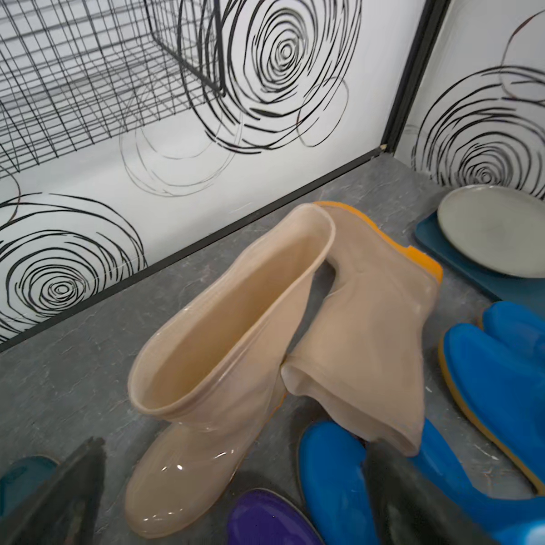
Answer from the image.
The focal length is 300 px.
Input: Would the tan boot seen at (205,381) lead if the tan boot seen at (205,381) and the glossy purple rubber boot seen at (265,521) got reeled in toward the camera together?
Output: Yes
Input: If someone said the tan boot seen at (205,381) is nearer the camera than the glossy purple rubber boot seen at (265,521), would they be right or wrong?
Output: Right
